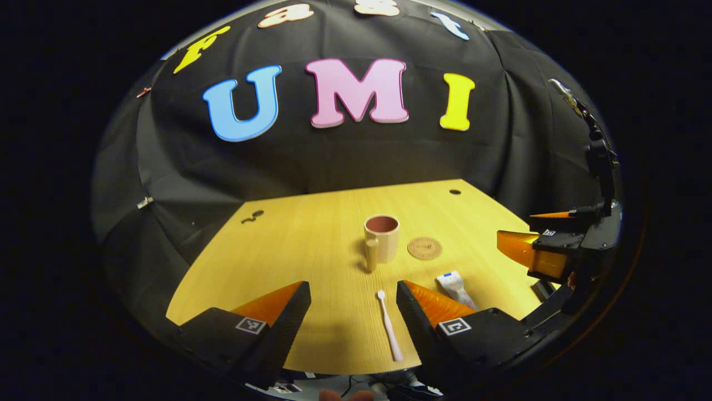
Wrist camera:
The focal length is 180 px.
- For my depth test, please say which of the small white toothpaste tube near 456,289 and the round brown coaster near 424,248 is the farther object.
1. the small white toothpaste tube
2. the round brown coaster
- 2
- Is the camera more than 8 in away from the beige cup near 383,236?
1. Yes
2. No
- 1
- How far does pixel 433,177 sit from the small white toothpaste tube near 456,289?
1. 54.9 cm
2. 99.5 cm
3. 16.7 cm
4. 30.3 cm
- 1
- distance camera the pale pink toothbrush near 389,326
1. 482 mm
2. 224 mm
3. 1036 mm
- 2
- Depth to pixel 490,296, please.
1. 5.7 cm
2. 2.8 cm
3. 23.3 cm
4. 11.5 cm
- 3
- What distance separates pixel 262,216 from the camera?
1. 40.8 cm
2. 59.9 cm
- 2
